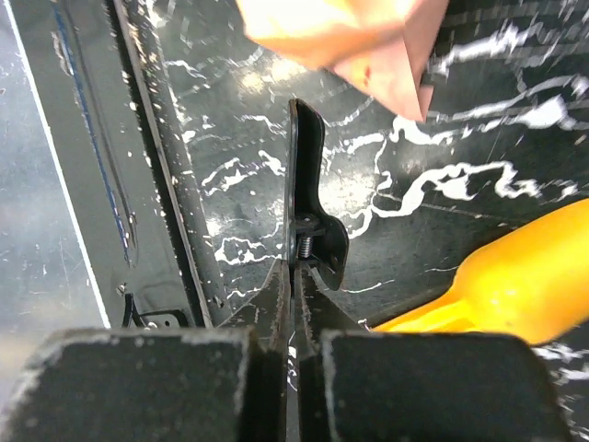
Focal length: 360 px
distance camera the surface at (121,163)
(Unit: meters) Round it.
0.34 m
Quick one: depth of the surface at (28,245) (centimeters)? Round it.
42 cm
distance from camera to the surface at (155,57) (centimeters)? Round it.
31 cm
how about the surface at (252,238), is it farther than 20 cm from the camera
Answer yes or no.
Yes
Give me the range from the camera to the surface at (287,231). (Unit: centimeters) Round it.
14 cm
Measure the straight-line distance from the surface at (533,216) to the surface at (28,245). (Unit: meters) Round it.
0.51 m
